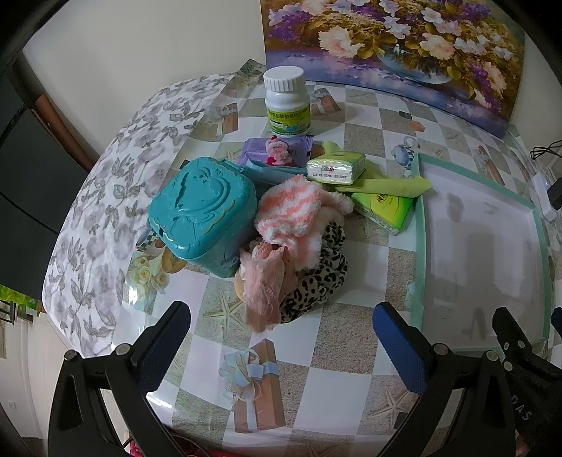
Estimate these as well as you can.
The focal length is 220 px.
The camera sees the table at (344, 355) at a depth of 0.18 m.
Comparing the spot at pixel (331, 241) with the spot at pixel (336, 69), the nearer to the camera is the spot at pixel (331, 241).
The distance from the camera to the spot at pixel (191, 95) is 0.40 m.
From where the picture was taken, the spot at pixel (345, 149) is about 0.27 m away.
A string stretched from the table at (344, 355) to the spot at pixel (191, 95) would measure 0.59 m.
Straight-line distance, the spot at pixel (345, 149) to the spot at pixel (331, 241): 0.16 m.
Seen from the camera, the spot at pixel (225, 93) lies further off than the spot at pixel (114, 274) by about 0.11 m.
